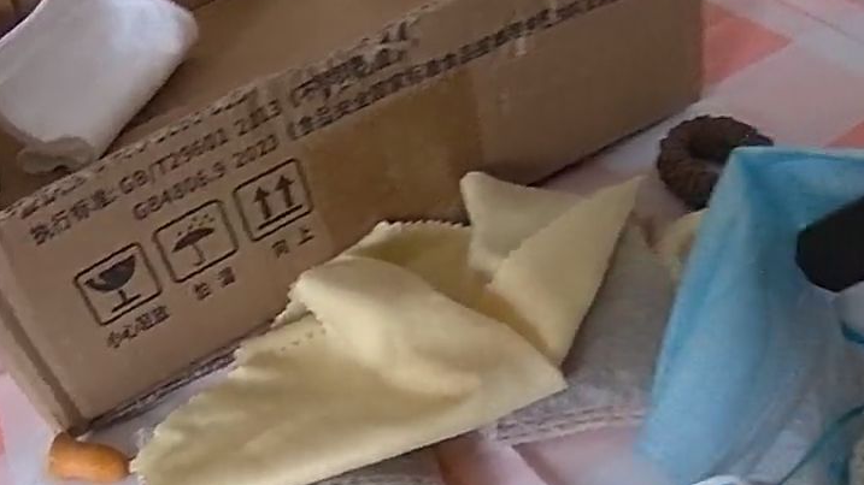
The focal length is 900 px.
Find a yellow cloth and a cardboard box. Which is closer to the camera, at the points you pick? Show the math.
Yellow cloth: at (427, 333), depth ≈ 22.2 cm
Cardboard box: at (519, 23), depth ≈ 25.3 cm
Depths: 22.2 < 25.3
Closer: yellow cloth
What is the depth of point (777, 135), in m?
0.311
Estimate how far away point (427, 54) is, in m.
0.241
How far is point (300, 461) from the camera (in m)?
0.207
